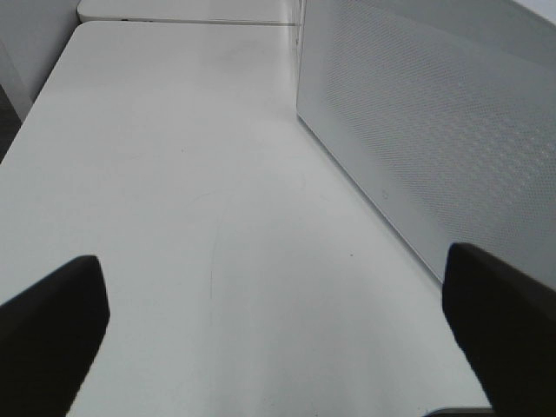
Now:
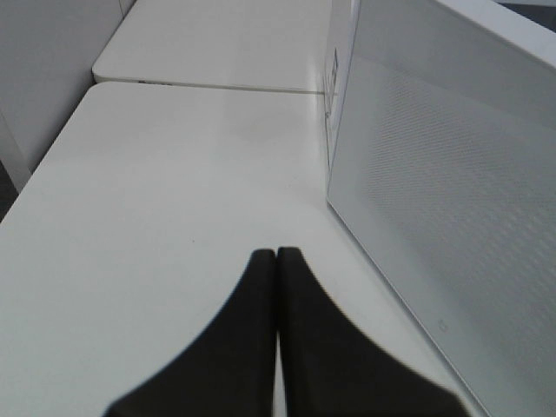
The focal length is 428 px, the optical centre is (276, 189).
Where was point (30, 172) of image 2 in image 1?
[32, 102]
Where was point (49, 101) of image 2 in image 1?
[42, 37]
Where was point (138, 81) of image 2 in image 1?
[121, 19]
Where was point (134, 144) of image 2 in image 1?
[123, 75]
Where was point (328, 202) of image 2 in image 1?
[298, 115]
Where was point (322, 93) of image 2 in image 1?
[293, 24]
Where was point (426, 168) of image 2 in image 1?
[368, 65]
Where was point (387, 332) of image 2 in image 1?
[344, 210]
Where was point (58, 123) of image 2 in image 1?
[51, 59]
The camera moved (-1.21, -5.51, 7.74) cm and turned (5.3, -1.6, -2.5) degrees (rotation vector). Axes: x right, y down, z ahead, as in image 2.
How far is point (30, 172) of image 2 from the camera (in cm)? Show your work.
Same point in image 1: (32, 102)
Lens distortion: small
Without the rotation = (32, 102) rotated by (-5.3, 1.6, 2.5) degrees = (54, 134)
Parallax in y = 134 - 172 = -38 px
Pixels from centre = 134 - 189 = -55 px
Depth = (focal length * move down - pixels from centre * move ahead) / parallax = (428 * (-5.51) - (-55) * 7.74) / (-38) = (-2358.28 - (-425.7)) / (-38) = -1932.58 / (-38) = 50.9 cm
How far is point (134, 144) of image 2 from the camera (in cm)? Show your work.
Same point in image 1: (123, 75)
Lens distortion: small
Without the rotation = (123, 75) rotated by (-5.3, 1.6, 2.5) degrees = (143, 111)
Parallax in y = 111 - 144 = -33 px
Pixels from centre = 111 - 189 = -78 px
Depth = (focal length * move down - pixels from centre * move ahead) / parallax = (428 * (-5.51) - (-78) * 7.74) / (-33) = (-2358.28 - (-603.72)) / (-33) = -1754.56 / (-33) = 53.2 cm
